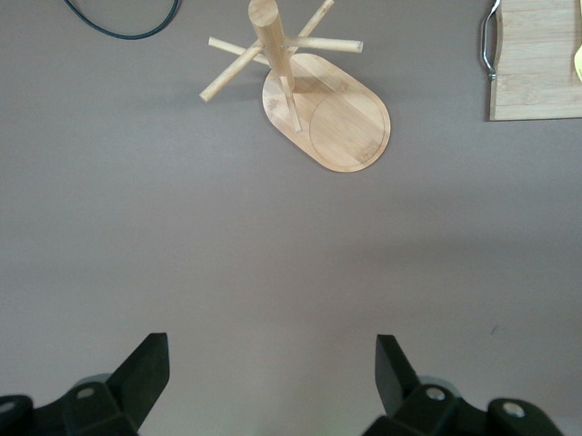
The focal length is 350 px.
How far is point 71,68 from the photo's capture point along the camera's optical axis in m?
0.57

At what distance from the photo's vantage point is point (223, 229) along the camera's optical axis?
604mm

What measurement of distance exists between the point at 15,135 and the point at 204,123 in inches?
12.73

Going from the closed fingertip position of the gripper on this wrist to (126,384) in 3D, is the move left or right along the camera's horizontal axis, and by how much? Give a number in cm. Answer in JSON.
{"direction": "left", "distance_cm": 4.5}

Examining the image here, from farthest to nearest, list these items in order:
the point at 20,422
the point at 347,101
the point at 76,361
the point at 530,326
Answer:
1. the point at 76,361
2. the point at 530,326
3. the point at 347,101
4. the point at 20,422

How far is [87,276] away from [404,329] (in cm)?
57.3

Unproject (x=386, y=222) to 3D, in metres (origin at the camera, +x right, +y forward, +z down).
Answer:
(0.156, 0.591, 0.000)

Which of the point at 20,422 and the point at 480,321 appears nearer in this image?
the point at 20,422

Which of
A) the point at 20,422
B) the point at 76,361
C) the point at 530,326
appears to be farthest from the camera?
the point at 76,361

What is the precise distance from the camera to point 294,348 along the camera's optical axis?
0.64m

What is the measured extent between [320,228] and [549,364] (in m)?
0.48

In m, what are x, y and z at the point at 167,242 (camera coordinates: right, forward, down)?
(-0.219, 0.612, 0.037)

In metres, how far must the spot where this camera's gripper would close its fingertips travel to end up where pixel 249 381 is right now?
0.55

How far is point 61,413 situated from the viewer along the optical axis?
0.10 metres

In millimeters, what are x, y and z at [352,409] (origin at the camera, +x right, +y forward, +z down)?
(109, 653, 349)

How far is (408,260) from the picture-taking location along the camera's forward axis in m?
0.60

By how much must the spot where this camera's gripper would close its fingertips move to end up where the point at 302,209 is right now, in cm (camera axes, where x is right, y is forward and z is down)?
(2.5, 42.9, -8.3)

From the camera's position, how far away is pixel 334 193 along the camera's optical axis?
58.6 centimetres

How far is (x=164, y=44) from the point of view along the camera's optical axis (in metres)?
0.56

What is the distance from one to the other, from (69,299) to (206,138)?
1.277 ft

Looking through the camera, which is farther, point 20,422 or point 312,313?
point 312,313

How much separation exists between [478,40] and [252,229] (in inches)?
18.30

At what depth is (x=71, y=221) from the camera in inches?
24.10

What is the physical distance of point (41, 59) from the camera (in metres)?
0.57

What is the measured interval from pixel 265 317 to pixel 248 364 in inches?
3.89

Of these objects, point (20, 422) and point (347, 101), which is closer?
point (20, 422)

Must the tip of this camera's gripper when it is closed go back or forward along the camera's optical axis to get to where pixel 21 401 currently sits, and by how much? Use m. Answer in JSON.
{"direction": "back", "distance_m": 0.065}
